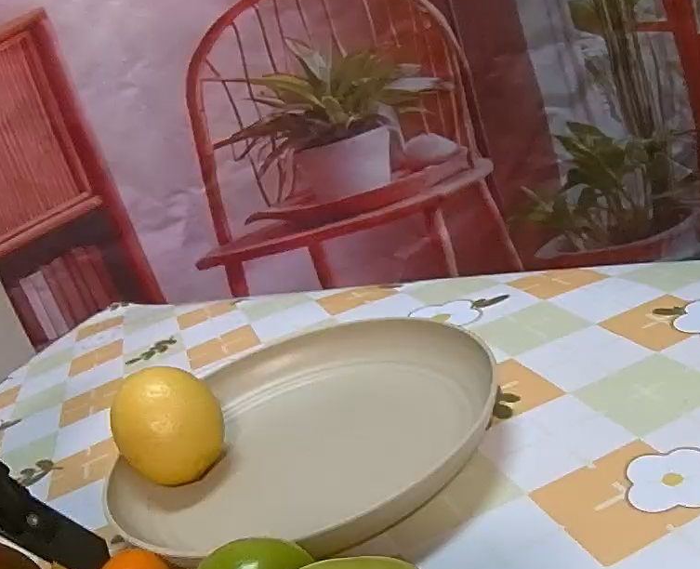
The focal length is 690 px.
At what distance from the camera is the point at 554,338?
372mm

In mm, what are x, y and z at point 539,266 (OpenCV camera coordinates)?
(308, -37, 1111)

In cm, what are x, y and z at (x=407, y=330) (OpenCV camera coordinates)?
(3.1, 2.5, 37.9)

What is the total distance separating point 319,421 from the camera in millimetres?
351

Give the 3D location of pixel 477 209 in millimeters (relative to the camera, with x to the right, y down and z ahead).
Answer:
(194, -119, 1061)

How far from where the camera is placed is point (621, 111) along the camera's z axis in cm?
107.1

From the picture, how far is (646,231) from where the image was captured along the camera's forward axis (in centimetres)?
113.5

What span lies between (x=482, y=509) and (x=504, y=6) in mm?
919

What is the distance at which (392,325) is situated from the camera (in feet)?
1.27

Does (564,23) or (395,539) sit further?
(564,23)

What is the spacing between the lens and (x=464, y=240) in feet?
3.51

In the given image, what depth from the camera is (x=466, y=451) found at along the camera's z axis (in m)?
0.26

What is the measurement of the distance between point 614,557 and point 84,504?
28.5cm

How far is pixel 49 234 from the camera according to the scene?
3.001ft

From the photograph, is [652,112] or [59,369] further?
[652,112]

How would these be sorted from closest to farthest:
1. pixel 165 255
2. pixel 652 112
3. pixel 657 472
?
pixel 657 472 → pixel 165 255 → pixel 652 112

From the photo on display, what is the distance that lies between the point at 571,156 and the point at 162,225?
2.094ft

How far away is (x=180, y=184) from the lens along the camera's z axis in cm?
95.0

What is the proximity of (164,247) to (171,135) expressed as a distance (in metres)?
0.16

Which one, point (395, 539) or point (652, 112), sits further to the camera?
point (652, 112)

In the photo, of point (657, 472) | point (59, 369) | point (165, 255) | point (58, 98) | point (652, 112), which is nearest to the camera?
point (657, 472)

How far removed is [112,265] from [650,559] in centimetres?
87.4

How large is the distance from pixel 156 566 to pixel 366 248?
0.82 m
